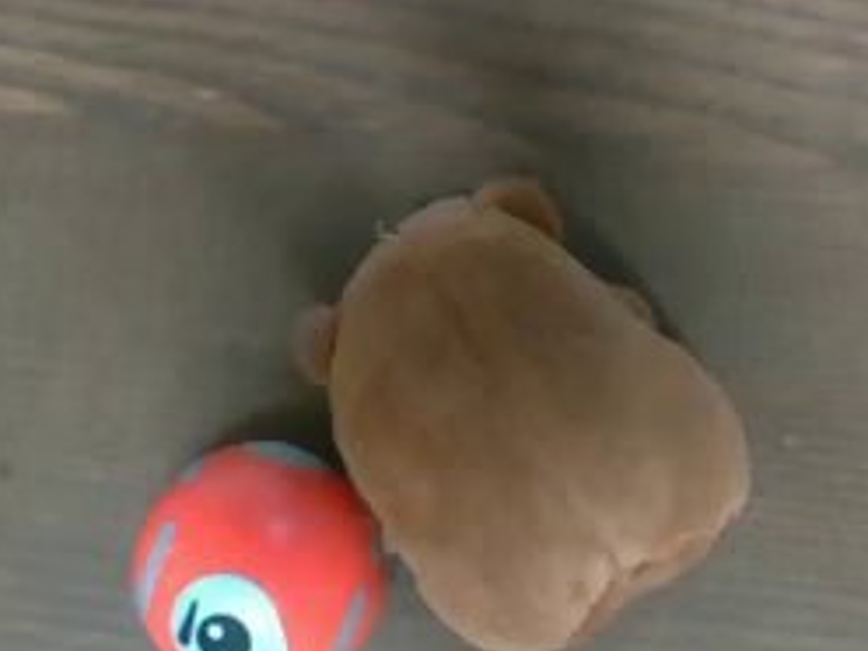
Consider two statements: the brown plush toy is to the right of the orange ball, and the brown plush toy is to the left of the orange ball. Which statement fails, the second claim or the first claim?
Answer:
The second claim
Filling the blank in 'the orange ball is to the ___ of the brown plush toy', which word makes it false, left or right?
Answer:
Right
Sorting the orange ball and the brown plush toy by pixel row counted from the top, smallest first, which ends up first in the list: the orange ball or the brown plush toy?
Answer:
The brown plush toy
